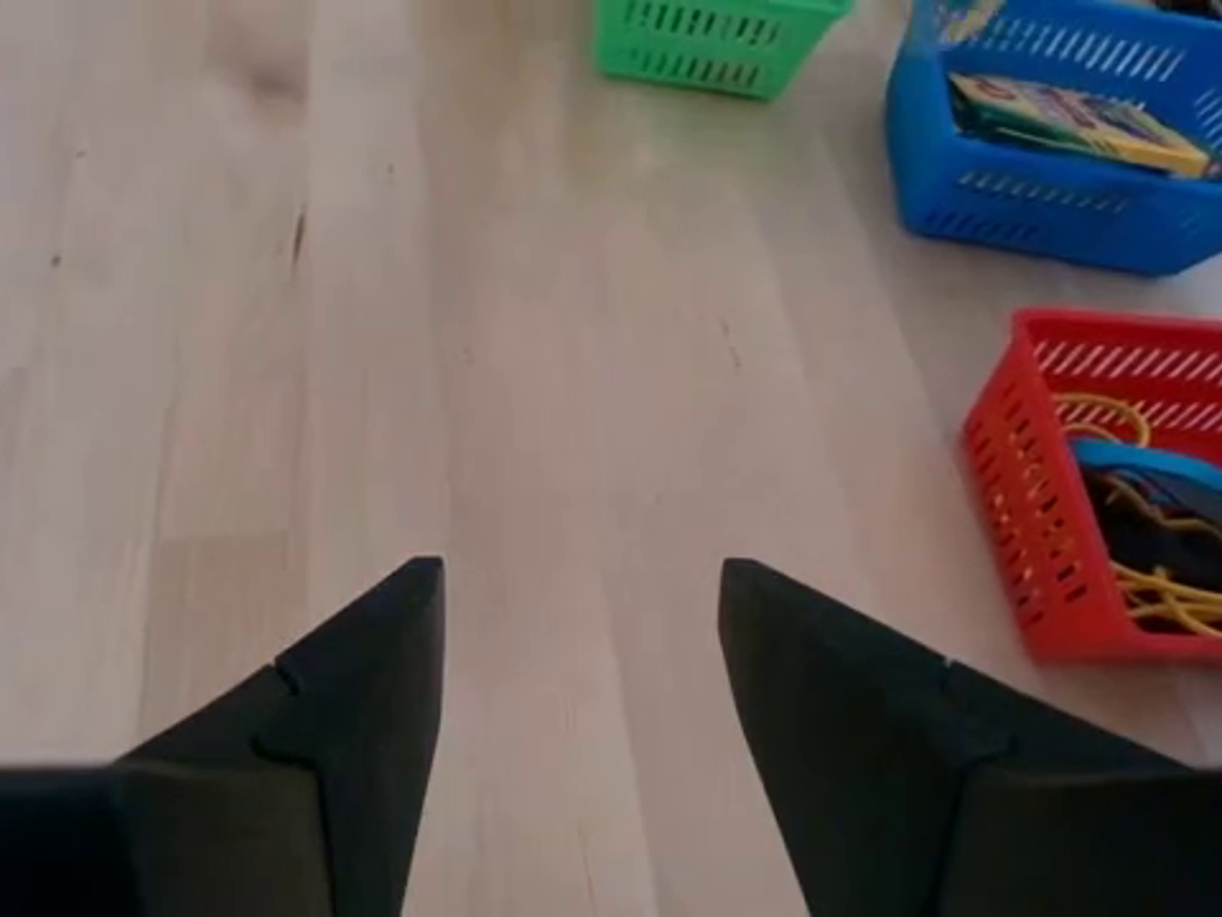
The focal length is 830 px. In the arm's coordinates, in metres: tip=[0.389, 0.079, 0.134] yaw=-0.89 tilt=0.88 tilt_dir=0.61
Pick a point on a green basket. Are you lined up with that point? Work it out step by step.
Green basket: at (726, 47)
Going straight down, the gripper lands at: (506, 772)
Offset right in the image: about 0.093 m
Offset up in the image: about 0.299 m
Image right, in the arm's axes = (cos(yaw), sin(yaw)) = (cos(-0.89), sin(-0.89)) = (0.629, -0.777)
Image up, in the arm's axes = (-sin(yaw), cos(yaw)) = (0.777, 0.629)
Move = offset right * image right + offset up * image up = 0.093 * (0.629, -0.777) + 0.299 * (0.777, 0.629) = (0.291, 0.116) m
New position = tip + move = (0.389, 0.079) + (0.291, 0.116) = (0.680, 0.195) m
Distance to move = sqrt(0.291^2 + 0.116^2) = 0.313 m
Lined up (within 0.02 m)? 0.313 >= 0.02, so no
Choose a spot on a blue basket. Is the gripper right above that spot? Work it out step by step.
Blue basket: at (1088, 212)
Going straight down, the gripper lands at: (506, 772)
Offset right in the image: about 0.233 m
Offset up in the image: about 0.211 m
Image right, in the arm's axes = (cos(yaw), sin(yaw)) = (cos(-0.89), sin(-0.89)) = (0.629, -0.777)
Image up, in the arm's axes = (-sin(yaw), cos(yaw)) = (0.777, 0.629)
Move = offset right * image right + offset up * image up = 0.233 * (0.629, -0.777) + 0.211 * (0.777, 0.629) = (0.311, -0.048) m
New position = tip + move = (0.389, 0.079) + (0.311, -0.048) = (0.700, 0.031) m
Distance to move = sqrt(0.311^2 + (-0.048)^2) = 0.315 m
Lined up (within 0.02 m)? 0.315 >= 0.02, so no
